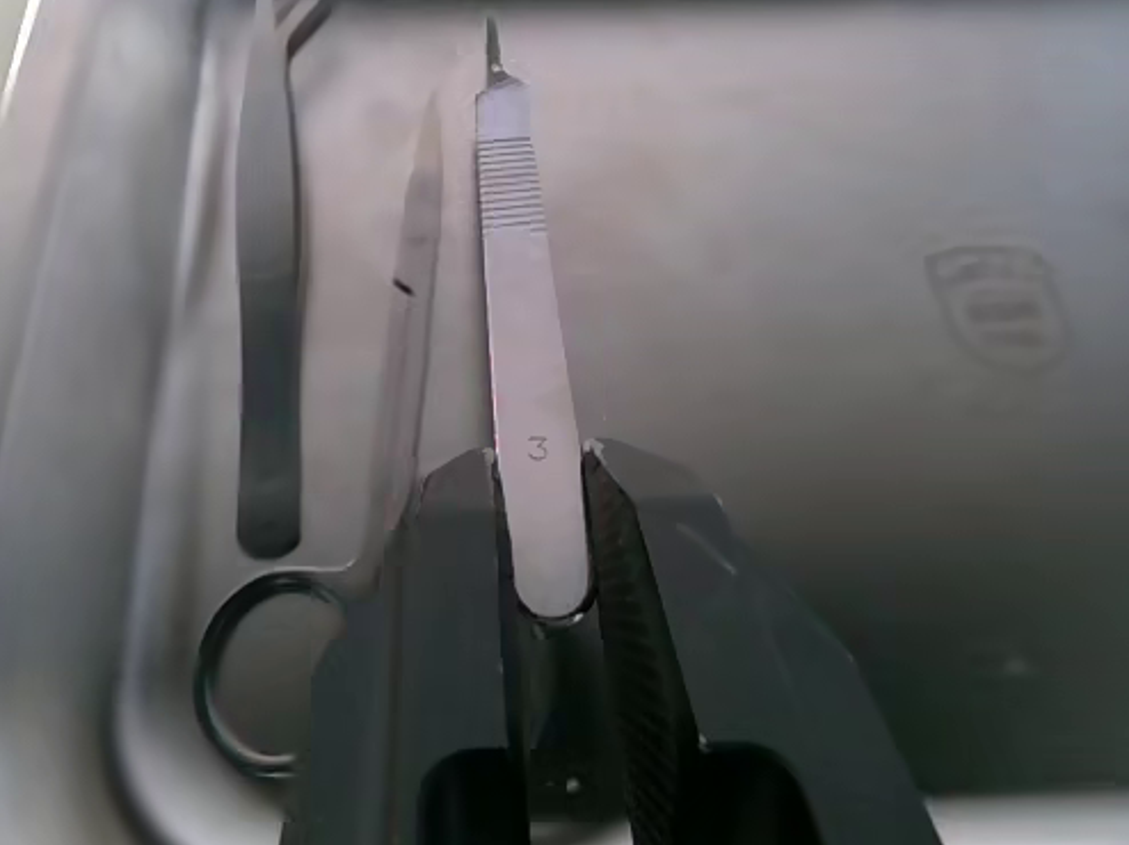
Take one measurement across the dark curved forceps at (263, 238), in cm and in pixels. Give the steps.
True size: about 1.0 cm
Edges: (236, 237), (302, 240)
Size in the image = sqrt((302 - 236)^2 + (240 - 237)^2) = 66 px
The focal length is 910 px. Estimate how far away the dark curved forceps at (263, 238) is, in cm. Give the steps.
Distance from the camera = focal length * true size / size in the image = 910 * 1.0 / 66 = 13.8 cm
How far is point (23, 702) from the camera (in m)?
0.10
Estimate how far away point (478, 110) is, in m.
0.14
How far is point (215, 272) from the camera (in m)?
0.14
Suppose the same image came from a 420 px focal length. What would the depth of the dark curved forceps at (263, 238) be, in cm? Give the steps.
Distance from the camera = focal length * true size / size in the image = 420 * 1.0 / 66 = 6.4 cm
